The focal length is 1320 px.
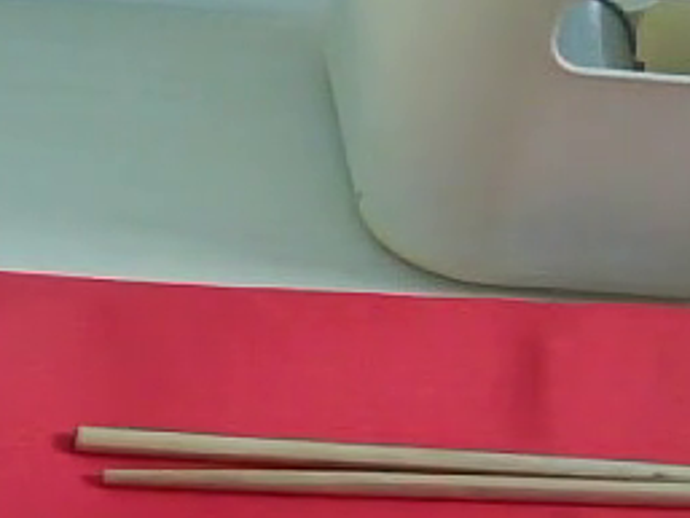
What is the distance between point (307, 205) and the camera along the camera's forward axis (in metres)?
0.53

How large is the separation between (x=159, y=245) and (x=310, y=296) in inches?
3.30

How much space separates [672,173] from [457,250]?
2.97 inches

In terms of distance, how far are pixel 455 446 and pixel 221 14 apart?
1.113 feet

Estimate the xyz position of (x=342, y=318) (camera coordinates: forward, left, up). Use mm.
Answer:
(422, 1, -19)

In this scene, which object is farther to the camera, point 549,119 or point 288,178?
point 288,178

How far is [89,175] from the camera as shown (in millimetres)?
519

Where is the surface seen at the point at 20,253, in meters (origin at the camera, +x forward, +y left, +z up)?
(0.465, 0.116, 0.002)

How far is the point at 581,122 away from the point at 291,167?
0.14 m

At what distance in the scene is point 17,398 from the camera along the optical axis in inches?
14.63

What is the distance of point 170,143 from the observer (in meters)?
0.55

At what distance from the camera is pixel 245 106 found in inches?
23.21

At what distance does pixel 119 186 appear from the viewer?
0.52 m

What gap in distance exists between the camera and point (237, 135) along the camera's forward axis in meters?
0.56

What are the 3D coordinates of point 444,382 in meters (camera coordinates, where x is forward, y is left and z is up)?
(0.411, -0.030, -0.038)

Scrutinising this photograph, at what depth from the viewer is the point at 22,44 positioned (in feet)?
2.00

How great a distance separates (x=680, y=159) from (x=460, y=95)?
7.6 centimetres

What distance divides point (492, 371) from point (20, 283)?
0.491 feet

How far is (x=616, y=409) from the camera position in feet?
1.36
